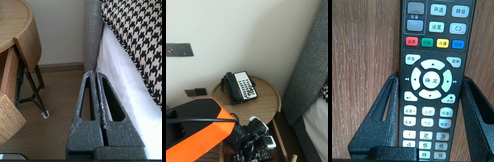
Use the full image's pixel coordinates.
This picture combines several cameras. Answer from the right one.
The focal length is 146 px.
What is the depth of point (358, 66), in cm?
11.7
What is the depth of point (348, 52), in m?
0.11
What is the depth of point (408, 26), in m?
0.09
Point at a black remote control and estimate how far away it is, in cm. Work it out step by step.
Pixel: (430, 81)
Opposite edges: (399, 79), (461, 80)
Apparent span = √((461 − 399)² + (80 − 79)²) = 62 px
Physical span ≈ 4.4 cm
Depth = focal length × physical span ÷ apparent span = 146 × 4.4 ÷ 62 = 10.4 cm
